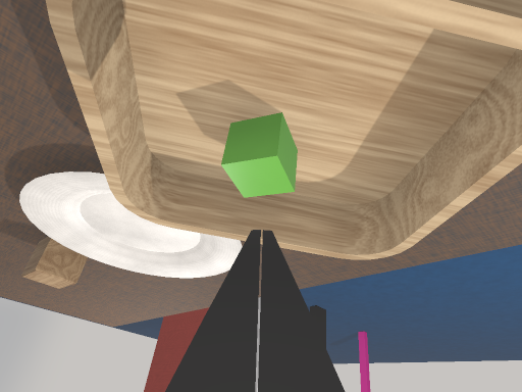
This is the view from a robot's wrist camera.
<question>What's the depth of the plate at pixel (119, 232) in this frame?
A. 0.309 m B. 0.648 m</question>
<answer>A</answer>
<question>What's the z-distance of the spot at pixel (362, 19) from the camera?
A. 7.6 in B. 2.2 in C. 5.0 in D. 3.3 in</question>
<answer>C</answer>
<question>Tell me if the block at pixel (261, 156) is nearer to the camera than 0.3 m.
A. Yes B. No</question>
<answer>A</answer>
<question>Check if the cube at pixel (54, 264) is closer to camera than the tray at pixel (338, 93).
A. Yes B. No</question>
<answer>B</answer>
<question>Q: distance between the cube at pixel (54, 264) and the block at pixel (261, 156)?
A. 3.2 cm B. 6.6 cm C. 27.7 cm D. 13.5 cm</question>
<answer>C</answer>
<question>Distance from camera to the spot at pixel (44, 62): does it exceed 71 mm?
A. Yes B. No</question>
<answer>A</answer>
